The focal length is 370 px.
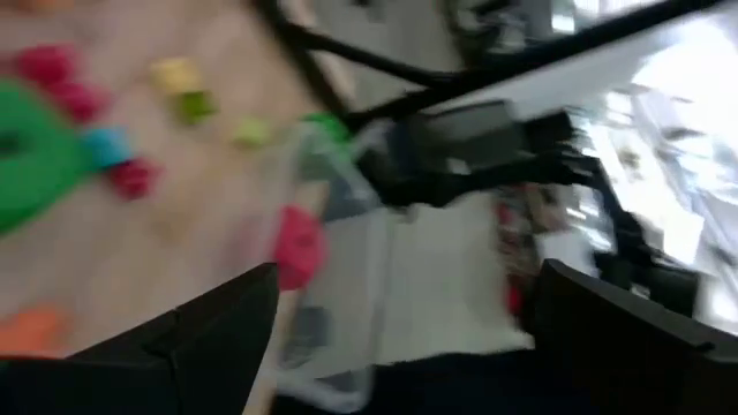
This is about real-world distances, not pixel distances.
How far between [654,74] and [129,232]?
15.158 ft

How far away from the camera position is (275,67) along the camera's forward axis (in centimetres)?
62.3

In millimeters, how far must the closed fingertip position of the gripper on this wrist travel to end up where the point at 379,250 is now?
364

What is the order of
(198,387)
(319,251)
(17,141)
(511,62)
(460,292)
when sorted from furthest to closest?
(460,292), (511,62), (319,251), (17,141), (198,387)

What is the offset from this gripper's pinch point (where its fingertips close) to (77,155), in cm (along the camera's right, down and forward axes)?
(-20.8, -5.7, 13.9)

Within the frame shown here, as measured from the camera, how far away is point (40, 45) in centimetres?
31.5

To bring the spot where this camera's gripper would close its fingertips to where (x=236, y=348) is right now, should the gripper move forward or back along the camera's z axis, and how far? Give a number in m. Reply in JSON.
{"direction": "back", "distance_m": 0.029}

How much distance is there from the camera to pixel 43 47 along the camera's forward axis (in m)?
0.29

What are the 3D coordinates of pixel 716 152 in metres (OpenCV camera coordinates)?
(3.144, -0.532, 3.375)

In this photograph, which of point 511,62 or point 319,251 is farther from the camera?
point 511,62

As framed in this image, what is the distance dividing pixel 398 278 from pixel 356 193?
2.22 m

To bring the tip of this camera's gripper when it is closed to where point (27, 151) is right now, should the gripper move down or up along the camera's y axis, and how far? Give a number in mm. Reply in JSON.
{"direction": "up", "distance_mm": 55}

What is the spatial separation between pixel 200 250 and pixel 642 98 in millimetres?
4477

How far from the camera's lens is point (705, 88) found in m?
3.42

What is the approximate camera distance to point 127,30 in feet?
1.29

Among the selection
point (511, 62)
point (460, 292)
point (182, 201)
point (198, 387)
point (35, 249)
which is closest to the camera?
point (198, 387)

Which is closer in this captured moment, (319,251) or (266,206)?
(266,206)

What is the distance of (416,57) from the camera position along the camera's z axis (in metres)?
4.68

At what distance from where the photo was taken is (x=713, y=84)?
3.39 meters

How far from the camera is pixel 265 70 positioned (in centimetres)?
59.7

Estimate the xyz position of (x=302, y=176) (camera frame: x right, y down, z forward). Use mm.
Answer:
(-87, -43, 468)

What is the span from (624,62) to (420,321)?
3.07 metres

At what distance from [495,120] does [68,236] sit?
2401 mm

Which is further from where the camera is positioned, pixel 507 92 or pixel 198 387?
pixel 507 92

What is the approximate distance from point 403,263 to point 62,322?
2.52 meters

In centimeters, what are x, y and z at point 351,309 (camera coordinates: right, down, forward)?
(-2.6, 12.0, 45.6)

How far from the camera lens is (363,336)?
422 millimetres
